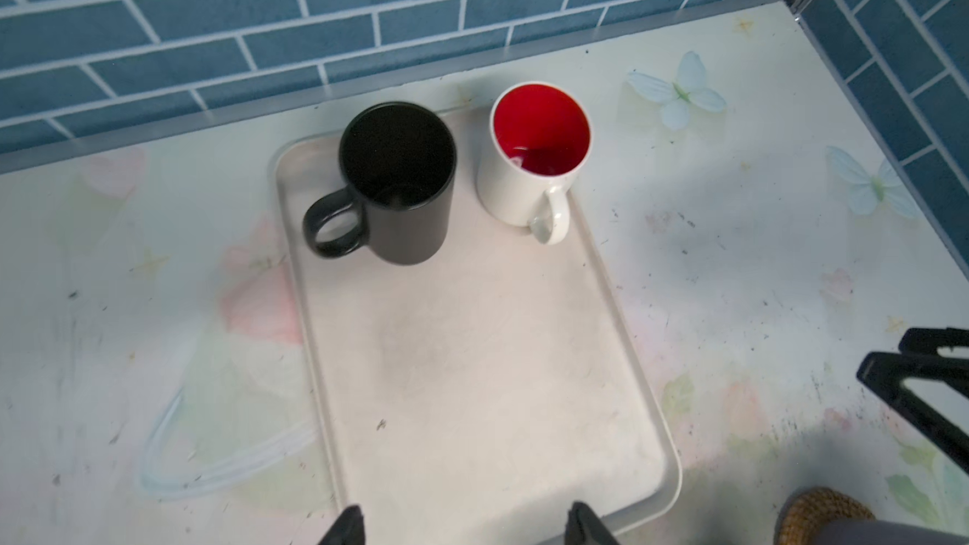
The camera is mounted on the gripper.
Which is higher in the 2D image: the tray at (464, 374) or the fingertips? the tray at (464, 374)
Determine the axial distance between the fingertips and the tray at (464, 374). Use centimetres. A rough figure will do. 20
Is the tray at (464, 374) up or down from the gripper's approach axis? down
